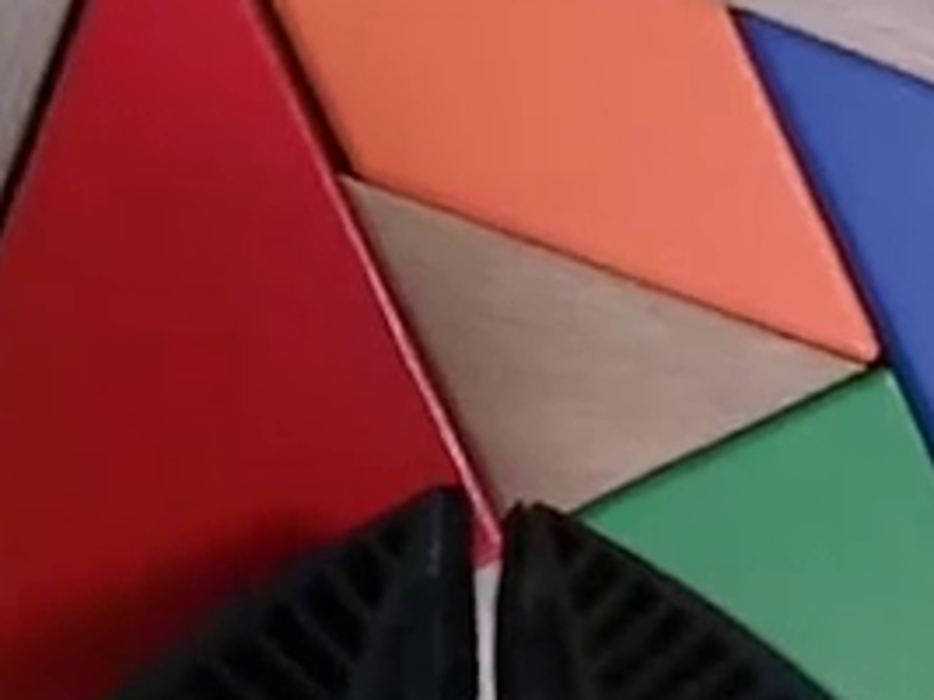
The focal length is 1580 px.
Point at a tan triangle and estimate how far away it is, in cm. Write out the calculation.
Pixel: (585, 376)
Edge pixels: (521, 497), (604, 271)
Apparent size = sqrt((604 - 521)^2 + (497 - 271)^2) = 241 px
Physical size: about 2.1 cm
Distance = focal length * physical size / apparent size = 1580 * 2.1 / 241 = 13.8 cm
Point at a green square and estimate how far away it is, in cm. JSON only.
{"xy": [813, 523], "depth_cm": 13.7}
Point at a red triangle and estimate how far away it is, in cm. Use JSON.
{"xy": [183, 393], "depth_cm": 13.4}
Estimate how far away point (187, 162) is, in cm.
13.4
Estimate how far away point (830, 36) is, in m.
0.137
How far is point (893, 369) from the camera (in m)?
0.138
